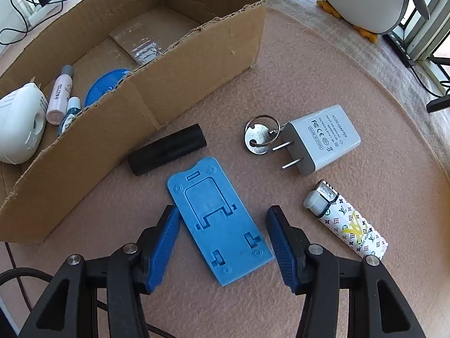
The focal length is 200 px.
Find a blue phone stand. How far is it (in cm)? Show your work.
Position in the image: (218, 218)
Opposite edges: (191, 236), (243, 204)
Size in the image = √((243 − 191)² + (236 − 204)²) = 61 px
True size ≈ 3.7 cm
Distance from the camera = focal length × true size / size in the image = 200 × 3.7 / 61 = 12.1 cm
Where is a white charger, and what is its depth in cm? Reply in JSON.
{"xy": [322, 139], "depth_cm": 11.5}
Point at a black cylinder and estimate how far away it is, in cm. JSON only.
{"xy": [167, 148], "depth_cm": 12.4}
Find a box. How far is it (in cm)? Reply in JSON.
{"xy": [169, 91], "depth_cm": 10.8}
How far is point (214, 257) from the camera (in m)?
0.110
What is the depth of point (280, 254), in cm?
8.8
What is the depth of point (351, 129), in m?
0.118
